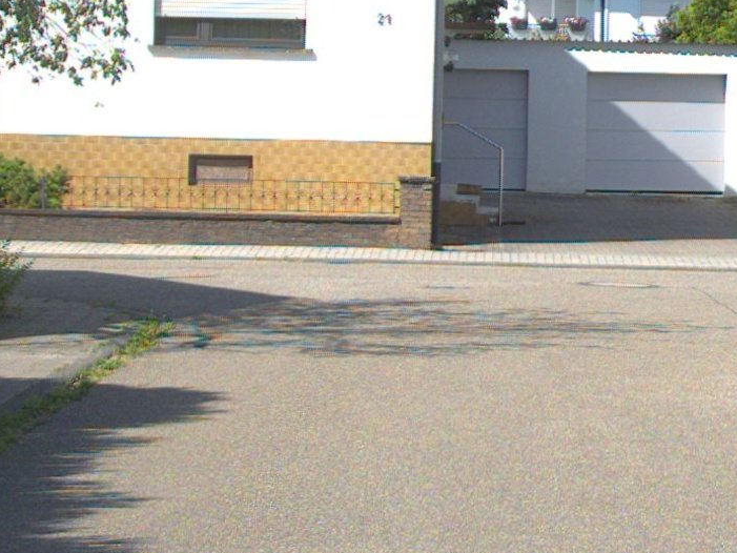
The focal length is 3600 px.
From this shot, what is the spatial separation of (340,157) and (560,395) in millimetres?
24016

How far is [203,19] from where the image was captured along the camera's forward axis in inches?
1757

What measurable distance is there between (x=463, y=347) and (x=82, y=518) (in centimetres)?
1097

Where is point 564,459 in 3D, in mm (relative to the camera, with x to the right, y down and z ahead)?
(904, 844, 16673)

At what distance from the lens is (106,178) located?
44345 millimetres

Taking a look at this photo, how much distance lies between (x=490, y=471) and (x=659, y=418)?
9.56 feet

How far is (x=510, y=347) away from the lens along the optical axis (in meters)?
25.0

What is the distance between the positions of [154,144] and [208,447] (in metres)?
27.2

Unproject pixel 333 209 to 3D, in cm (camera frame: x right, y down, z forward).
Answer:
(-41, -78, 4230)

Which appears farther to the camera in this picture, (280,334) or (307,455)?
(280,334)

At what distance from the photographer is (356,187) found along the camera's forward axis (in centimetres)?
4427

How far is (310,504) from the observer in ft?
48.2

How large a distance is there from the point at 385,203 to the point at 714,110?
65.9 feet

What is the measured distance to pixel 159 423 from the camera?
18568 millimetres

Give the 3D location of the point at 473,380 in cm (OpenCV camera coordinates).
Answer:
(64, 62, 2175)

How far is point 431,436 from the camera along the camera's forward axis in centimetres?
1792

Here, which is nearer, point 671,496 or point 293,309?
point 671,496

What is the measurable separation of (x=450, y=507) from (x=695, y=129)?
161 feet

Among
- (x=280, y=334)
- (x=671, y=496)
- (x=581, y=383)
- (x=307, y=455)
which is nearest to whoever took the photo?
(x=671, y=496)

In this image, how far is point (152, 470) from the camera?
16211 millimetres

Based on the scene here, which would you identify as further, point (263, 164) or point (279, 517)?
point (263, 164)

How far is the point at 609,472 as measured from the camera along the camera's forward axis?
52.5ft

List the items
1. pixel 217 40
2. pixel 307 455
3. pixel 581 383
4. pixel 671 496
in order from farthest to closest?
1. pixel 217 40
2. pixel 581 383
3. pixel 307 455
4. pixel 671 496
